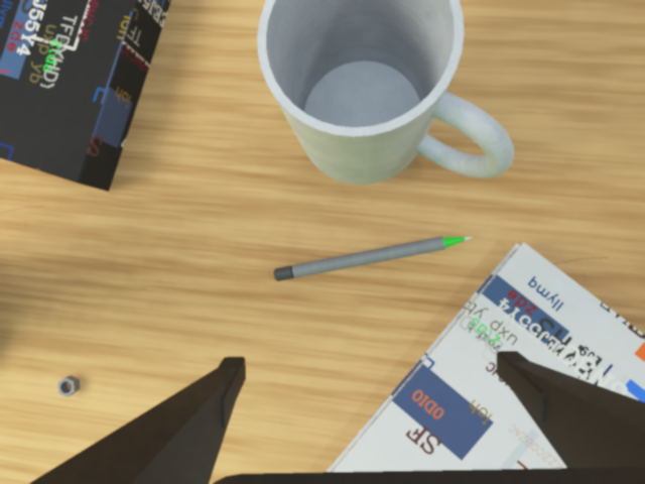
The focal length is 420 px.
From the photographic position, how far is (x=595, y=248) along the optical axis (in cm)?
21.4

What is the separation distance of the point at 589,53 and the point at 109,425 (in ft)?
1.080

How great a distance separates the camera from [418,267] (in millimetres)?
223

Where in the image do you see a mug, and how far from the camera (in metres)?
[374,86], 0.227 metres

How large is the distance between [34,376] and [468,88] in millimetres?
294

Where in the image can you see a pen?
(366, 257)

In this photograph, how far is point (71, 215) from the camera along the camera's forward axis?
0.809ft

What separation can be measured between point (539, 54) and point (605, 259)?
0.112 meters

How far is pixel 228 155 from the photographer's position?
238 millimetres

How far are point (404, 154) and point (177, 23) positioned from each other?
16.0 cm

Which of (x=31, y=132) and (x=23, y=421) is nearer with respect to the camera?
(x=31, y=132)

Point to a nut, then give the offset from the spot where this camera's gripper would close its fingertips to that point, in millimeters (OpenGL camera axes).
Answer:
(65, 388), offset (-164, -38, -85)

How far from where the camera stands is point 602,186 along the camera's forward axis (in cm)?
21.5

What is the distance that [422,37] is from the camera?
0.178m

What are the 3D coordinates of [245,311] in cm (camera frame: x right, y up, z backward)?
(-4.3, -3.8, -23.2)

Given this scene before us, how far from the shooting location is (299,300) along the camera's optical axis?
22.9 centimetres

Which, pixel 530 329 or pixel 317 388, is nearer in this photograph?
pixel 530 329

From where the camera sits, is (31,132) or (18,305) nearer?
(31,132)

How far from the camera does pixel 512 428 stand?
20.4 centimetres

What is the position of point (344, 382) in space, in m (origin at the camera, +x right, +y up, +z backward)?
(0.012, -0.075, -0.225)
